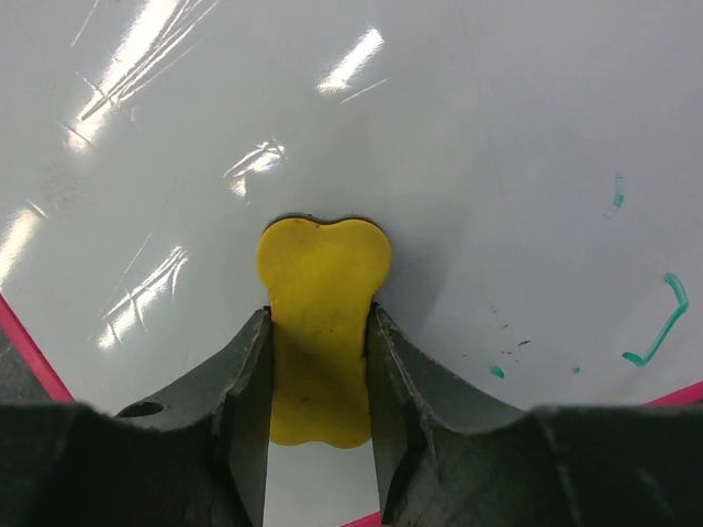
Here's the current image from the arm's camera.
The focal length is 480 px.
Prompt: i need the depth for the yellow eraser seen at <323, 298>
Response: 13.4cm

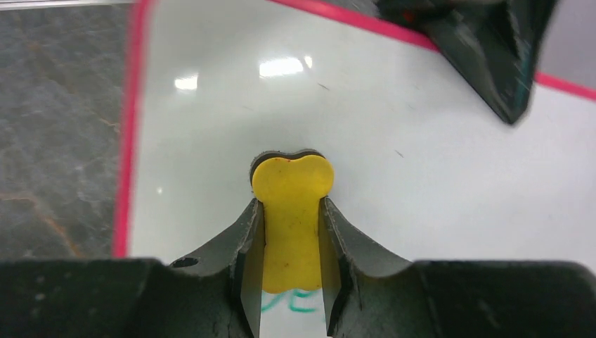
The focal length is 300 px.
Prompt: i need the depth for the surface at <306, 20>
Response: 14.6cm

